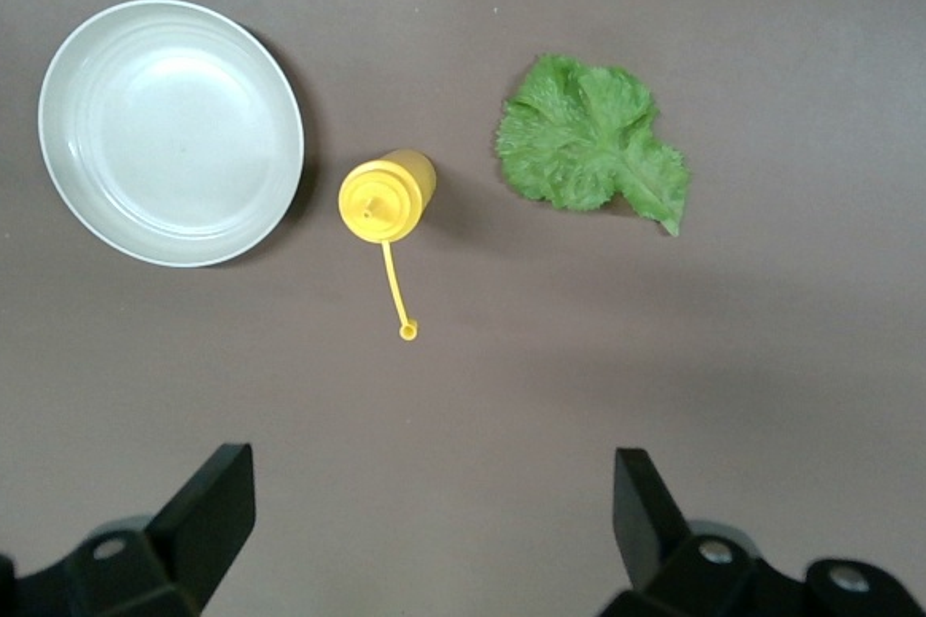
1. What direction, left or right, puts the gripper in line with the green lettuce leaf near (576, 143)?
Right
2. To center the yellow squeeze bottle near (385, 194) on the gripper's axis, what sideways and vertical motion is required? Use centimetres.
3.9 cm left and 6.3 cm up
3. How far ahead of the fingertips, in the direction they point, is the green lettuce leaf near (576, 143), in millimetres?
315 mm
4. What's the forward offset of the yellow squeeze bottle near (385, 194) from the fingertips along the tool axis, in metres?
0.182 m
